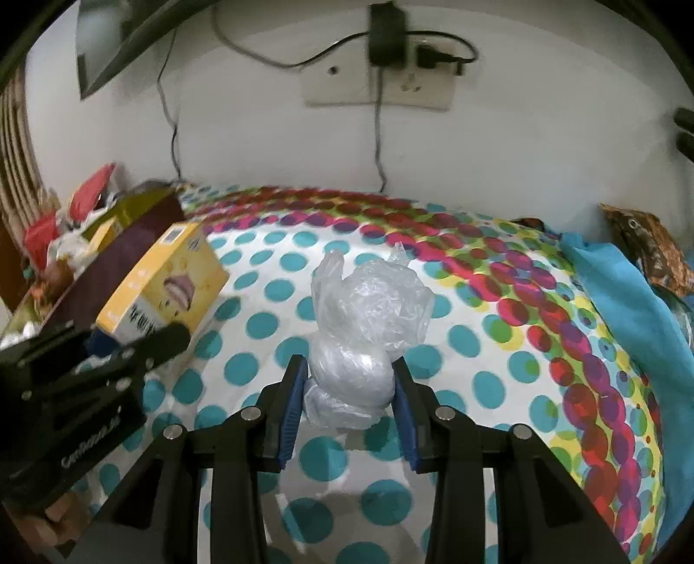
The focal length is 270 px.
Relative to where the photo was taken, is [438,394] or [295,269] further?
[295,269]

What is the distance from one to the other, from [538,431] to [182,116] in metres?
0.58

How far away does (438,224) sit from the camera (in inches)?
10.04

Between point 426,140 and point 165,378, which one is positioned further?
point 426,140

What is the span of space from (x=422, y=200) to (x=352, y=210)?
9.0 cm

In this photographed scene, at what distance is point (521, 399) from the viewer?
4.81 inches

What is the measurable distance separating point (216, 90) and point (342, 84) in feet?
0.66

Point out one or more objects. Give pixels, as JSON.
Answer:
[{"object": "dark storage box", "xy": [108, 264]}, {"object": "clear plastic bag", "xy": [364, 321]}]

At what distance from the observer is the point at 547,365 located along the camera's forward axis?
0.440 feet

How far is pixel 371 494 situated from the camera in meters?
0.10

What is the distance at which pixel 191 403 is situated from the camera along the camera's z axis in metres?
0.13

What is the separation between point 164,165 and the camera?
404 millimetres

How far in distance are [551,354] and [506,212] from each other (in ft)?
0.63

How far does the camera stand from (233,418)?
7.2cm

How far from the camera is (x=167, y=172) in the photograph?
41.4 centimetres

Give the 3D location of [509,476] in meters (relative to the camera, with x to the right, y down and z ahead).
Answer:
(0.045, 0.050, 0.051)

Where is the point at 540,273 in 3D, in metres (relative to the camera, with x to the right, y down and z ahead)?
(0.178, -0.019, 0.198)

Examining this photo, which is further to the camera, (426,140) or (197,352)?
(426,140)
